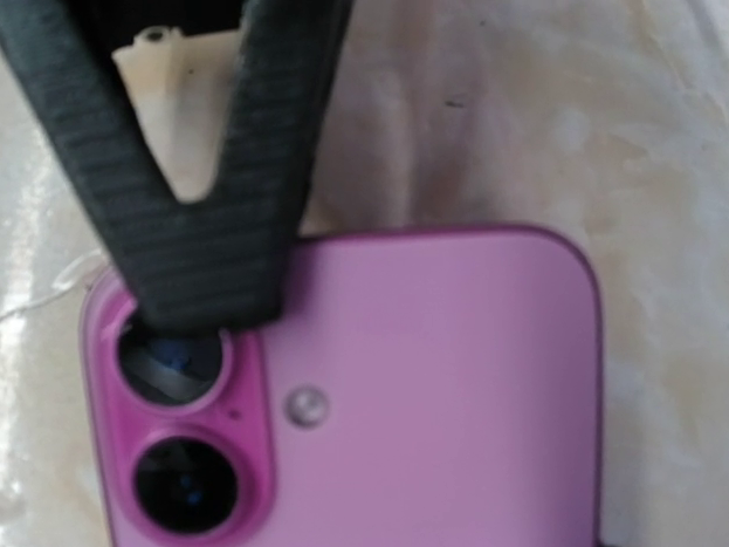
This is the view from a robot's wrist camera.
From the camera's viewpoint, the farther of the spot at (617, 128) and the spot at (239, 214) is the spot at (617, 128).
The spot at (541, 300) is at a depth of 7.5 cm.
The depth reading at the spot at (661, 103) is 18.6 cm.
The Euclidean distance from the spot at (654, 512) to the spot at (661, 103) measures 13.0 cm.
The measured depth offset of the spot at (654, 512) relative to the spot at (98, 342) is 6.9 cm.
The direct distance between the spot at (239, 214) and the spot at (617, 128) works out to 15.2 cm.
